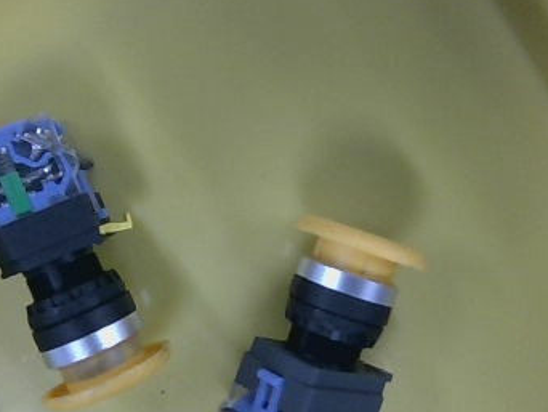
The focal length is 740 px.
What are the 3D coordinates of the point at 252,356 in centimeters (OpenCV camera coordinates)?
(-0.6, 4.2, 20.6)

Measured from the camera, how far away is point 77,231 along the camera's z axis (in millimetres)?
193

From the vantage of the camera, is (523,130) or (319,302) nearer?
(319,302)

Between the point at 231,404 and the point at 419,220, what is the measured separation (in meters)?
0.081

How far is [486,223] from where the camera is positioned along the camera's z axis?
0.767 feet

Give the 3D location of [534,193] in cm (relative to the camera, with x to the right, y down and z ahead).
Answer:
(8.1, -0.4, 23.4)

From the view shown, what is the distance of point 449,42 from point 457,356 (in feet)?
0.322

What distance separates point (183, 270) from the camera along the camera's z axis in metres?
0.226

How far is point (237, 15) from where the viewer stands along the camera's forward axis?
221 mm

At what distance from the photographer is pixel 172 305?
0.227 m

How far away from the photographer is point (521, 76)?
230 millimetres

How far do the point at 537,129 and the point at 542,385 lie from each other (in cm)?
8.3

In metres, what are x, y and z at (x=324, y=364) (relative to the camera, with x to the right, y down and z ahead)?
(0.014, 0.043, 0.199)

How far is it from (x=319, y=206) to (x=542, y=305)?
7.9 centimetres

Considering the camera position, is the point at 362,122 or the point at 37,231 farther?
the point at 362,122

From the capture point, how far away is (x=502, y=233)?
23.5cm

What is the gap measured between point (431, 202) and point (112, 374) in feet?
0.359

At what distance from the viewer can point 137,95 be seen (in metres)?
0.221

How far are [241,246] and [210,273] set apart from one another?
0.041 ft

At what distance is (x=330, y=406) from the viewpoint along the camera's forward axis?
7.77 inches

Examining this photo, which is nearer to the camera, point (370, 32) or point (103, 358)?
point (103, 358)
